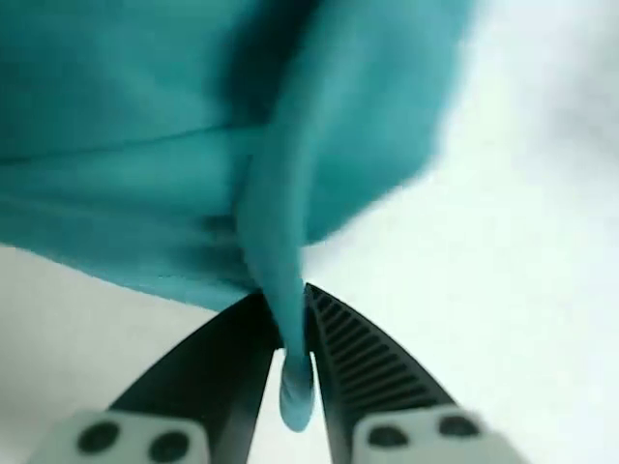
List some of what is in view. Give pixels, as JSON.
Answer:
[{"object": "teal shirt", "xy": [193, 146]}]

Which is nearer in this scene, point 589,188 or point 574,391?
point 589,188

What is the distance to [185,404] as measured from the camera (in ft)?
0.277

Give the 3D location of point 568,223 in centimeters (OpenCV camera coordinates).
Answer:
(6.9, -0.2, 12.2)

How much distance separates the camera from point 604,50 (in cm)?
10.2

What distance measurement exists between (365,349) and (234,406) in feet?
0.107

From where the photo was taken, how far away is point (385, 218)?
122 mm

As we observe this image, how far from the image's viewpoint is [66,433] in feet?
0.233

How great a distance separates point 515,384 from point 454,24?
113mm

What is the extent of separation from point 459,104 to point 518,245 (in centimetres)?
4.5

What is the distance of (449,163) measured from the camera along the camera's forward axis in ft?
0.378

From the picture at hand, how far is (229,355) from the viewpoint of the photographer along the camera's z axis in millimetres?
101

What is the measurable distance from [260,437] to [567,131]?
0.139 meters

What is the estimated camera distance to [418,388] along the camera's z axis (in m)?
0.088

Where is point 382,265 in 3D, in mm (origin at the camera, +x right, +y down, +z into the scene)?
(19, 10, 129)

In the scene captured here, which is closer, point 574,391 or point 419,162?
point 419,162

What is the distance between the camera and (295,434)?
157 mm
